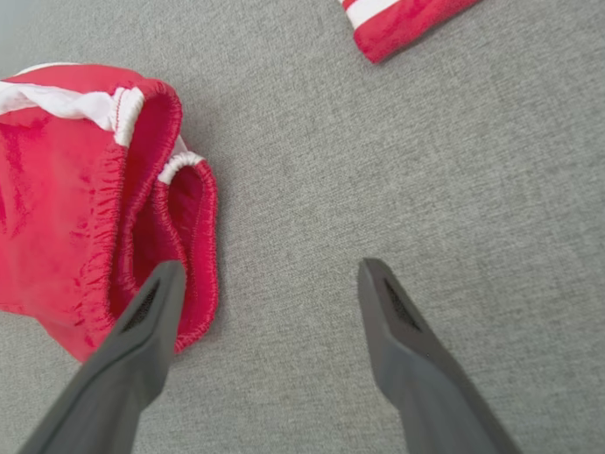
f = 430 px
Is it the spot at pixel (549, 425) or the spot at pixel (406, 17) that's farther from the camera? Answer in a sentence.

Of the spot at pixel (549, 425) and the spot at pixel (406, 17), the one sitting further away is the spot at pixel (406, 17).

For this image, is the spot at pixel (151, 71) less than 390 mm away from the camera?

Yes.

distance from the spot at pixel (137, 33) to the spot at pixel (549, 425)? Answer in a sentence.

The direct distance between the spot at pixel (137, 33) and the spot at pixel (549, 425) works out to 275 mm.

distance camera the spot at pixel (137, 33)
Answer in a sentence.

The spot at pixel (137, 33) appears at a camera distance of 254 mm.

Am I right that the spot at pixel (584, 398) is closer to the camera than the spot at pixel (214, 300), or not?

Yes.

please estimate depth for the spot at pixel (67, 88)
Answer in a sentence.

From the lens, the spot at pixel (67, 88) is about 198 mm away.

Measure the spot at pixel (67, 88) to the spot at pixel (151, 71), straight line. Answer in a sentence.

The straight-line distance between the spot at pixel (67, 88) and the spot at pixel (151, 71) is 53 mm.

